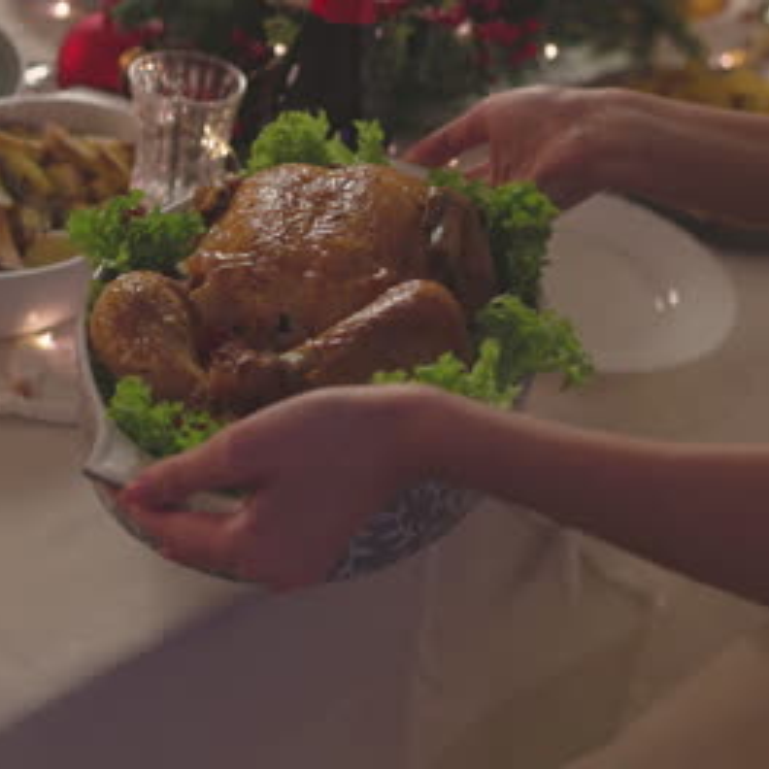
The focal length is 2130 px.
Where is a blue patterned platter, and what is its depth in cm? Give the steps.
Location: (365, 546)
Edges: (85, 435), (441, 537)
Size in the image = sqrt((441 - 85)^2 + (537 - 435)^2) = 370 px
Real size ≈ 22.2 cm
Distance from the camera = focal length * real size / size in the image = 2130 * 22.2 / 370 = 127.8 cm
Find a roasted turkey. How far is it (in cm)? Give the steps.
Location: (301, 289)
Edges: (94, 348), (484, 237)
Size in the image = sqrt((484 - 94)^2 + (348 - 237)^2) = 405 px
Real size ≈ 25.3 cm
Distance from the camera = focal length * real size / size in the image = 2130 * 25.3 / 405 = 133.1 cm
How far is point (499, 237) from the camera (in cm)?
140.8
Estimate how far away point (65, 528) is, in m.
1.41
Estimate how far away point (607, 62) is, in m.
1.99
